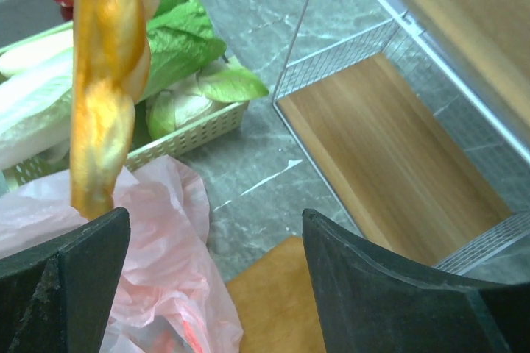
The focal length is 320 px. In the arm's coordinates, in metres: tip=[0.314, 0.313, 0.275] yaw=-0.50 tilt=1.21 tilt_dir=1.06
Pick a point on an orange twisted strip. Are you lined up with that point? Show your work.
Orange twisted strip: pixel (104, 95)
Going straight down, the gripper lands at: (221, 261)
Error right in the picture ≈ -0.040 m
Error up in the picture ≈ 0.036 m
Picture right, in the arm's axes = (cos(yaw), sin(yaw)) = (cos(-0.50), sin(-0.50)) = (0.878, -0.479)
Picture up, in the arm's axes = (-sin(yaw), cos(yaw)) = (0.479, 0.878)
Move = error right × picture right + error up × picture up = -0.040 × (0.878, -0.479) + 0.036 × (0.479, 0.878) = (-0.018, 0.051) m
New position = tip + move = (0.314, 0.313) + (-0.018, 0.051) = (0.296, 0.364) m
Distance to move = √((-0.018)² + 0.051²) = 0.054 m
Lined up (within 0.02 m)? 0.054 ≥ 0.02, so no
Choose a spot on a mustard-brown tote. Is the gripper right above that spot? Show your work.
Mustard-brown tote: pixel (273, 294)
Going straight down, the gripper lands at: (221, 261)
Error right in the picture ≈ 0.059 m
Error up in the picture ≈ -0.039 m
Picture right, in the arm's axes = (cos(yaw), sin(yaw)) = (cos(-0.50), sin(-0.50)) = (0.878, -0.479)
Picture up, in the arm's axes = (-sin(yaw), cos(yaw)) = (0.479, 0.878)
Move = error right × picture right + error up × picture up = 0.059 × (0.878, -0.479) + (-0.039) × (0.479, 0.878) = (0.033, -0.063) m
New position = tip + move = (0.314, 0.313) + (0.033, -0.063) = (0.347, 0.250) m
Distance to move = √(0.033² + (-0.063)²) = 0.071 m
Lined up (within 0.02 m)? 0.071 ≥ 0.02, so no
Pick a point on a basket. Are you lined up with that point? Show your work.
Basket: pixel (196, 132)
Going straight down, the gripper lands at: (221, 261)
Error right in the picture ≈ -0.031 m
Error up in the picture ≈ 0.150 m
Picture right, in the arm's axes = (cos(yaw), sin(yaw)) = (cos(-0.50), sin(-0.50)) = (0.878, -0.479)
Picture up, in the arm's axes = (-sin(yaw), cos(yaw)) = (0.479, 0.878)
Move = error right × picture right + error up × picture up = -0.031 × (0.878, -0.479) + 0.150 × (0.479, 0.878) = (0.045, 0.147) m
New position = tip + move = (0.314, 0.313) + (0.045, 0.147) = (0.359, 0.460) m
Distance to move = √(0.045² + 0.147²) = 0.154 m
Lined up (within 0.02 m)? 0.154 ≥ 0.02, so no
